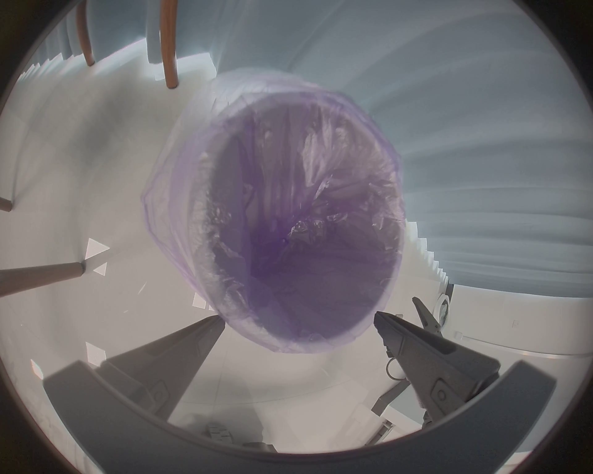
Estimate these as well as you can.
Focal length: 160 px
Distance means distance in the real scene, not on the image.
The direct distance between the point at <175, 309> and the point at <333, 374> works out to 58 cm.
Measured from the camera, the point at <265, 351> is 35 cm away.
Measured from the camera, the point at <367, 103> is 27 cm away.
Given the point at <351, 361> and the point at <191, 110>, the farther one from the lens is the point at <351, 361>.
